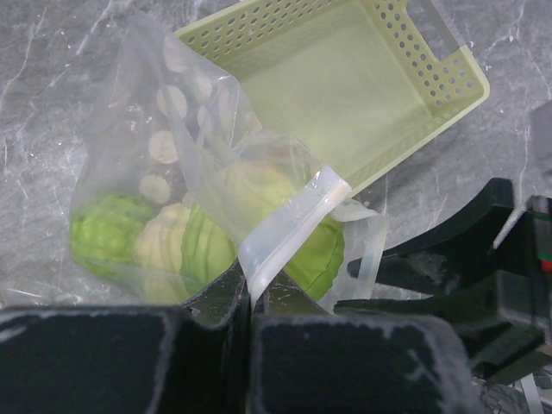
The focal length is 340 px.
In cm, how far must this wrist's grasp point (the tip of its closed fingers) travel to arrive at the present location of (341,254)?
5.1

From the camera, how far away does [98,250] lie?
0.277 metres

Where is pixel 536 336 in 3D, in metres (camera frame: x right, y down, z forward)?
(0.105, 0.051, 0.135)

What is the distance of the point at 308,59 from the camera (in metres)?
0.415

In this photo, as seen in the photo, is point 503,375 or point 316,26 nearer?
point 503,375

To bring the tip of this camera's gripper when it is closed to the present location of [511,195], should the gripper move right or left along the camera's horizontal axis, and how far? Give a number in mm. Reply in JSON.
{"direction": "right", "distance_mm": 117}

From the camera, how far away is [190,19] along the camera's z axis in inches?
15.14

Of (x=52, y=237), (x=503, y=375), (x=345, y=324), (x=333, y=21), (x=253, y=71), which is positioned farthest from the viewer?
(x=333, y=21)

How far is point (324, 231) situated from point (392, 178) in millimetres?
282

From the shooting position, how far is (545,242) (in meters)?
0.148

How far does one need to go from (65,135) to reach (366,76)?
0.357 m

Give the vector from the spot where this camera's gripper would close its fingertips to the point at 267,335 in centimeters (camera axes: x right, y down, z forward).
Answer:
(-0.2, -0.4, -11.1)

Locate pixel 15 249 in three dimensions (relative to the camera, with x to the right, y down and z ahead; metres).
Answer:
(-0.244, 0.038, 0.314)

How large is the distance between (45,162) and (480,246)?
37.6 cm

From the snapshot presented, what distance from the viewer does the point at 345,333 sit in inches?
1.28

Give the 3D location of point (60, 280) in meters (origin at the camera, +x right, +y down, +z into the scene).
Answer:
(-0.205, 0.068, 0.320)

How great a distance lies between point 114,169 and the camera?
343 millimetres

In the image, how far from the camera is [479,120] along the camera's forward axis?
473 millimetres

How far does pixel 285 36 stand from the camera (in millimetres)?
410

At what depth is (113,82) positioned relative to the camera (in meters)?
0.350

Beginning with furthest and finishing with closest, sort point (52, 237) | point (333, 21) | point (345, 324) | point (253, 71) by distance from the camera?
point (333, 21) → point (253, 71) → point (52, 237) → point (345, 324)

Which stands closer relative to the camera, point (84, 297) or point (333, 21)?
point (84, 297)

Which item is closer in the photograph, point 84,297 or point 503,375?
point 503,375

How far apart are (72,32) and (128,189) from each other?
0.584 feet

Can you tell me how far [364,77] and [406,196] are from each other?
0.532 feet

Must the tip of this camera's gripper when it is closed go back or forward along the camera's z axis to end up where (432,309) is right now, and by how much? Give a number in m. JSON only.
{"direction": "forward", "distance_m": 0.024}

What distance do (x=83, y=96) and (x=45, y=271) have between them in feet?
0.588
